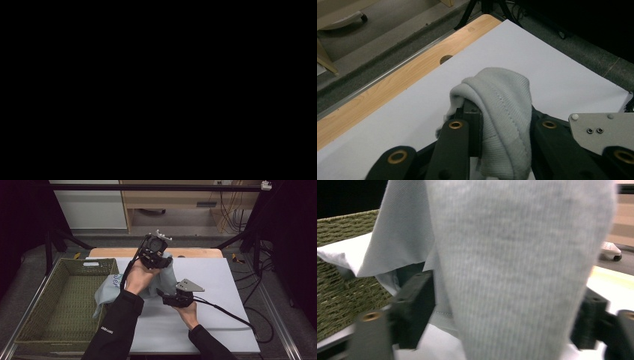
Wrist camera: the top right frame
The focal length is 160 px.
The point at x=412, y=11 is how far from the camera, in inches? It's roughly 61.7 inches from the lens.
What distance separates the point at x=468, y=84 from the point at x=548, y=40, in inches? Around 56.9 inches, point to point.
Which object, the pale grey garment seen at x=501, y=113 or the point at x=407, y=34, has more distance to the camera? The point at x=407, y=34, by depth.
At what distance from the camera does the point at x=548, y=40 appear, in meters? Roughly 1.337 meters.
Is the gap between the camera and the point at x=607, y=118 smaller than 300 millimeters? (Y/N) Y.
